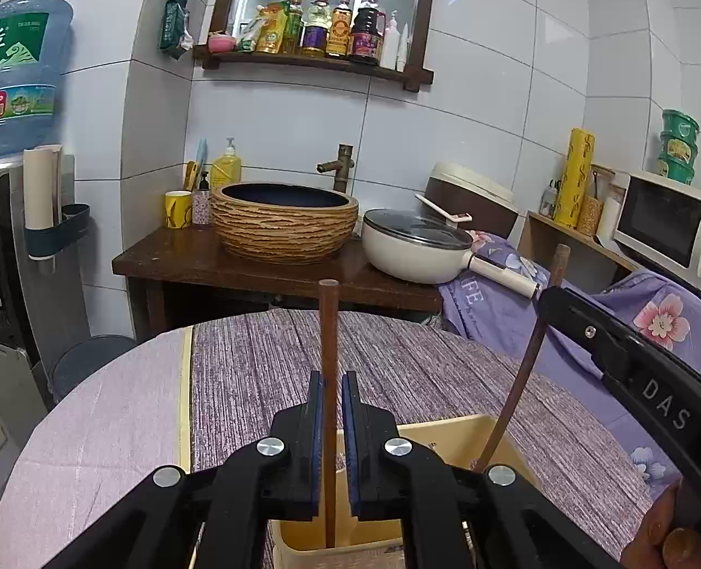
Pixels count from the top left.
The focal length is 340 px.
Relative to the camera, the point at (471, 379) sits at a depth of 0.484 metres.
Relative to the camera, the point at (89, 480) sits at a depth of 0.207 metres.
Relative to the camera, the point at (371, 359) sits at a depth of 0.493 metres.
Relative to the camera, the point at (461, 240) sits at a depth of 0.777 metres.
